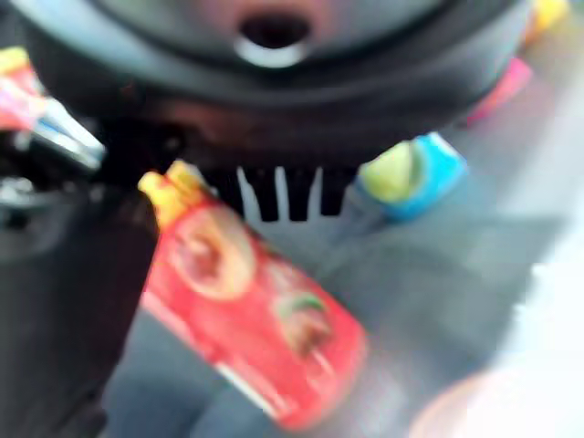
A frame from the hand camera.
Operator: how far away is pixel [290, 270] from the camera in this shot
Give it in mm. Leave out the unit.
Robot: 89
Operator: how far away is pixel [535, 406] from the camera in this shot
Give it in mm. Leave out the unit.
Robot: 71
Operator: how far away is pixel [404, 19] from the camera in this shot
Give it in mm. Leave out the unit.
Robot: 47
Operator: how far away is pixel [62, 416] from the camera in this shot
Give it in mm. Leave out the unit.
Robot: 65
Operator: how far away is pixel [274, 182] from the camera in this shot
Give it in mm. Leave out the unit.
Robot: 100
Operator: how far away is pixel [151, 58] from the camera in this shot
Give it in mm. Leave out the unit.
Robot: 48
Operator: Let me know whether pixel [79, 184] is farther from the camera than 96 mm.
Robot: No
